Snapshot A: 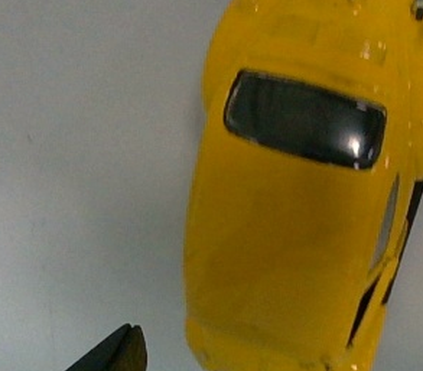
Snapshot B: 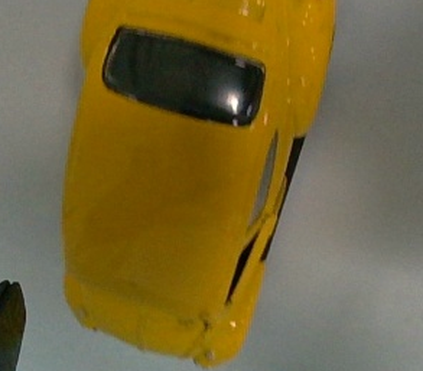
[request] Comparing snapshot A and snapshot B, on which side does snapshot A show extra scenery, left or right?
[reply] left
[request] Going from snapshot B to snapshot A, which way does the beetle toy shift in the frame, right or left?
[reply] right
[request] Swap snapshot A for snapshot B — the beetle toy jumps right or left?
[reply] left
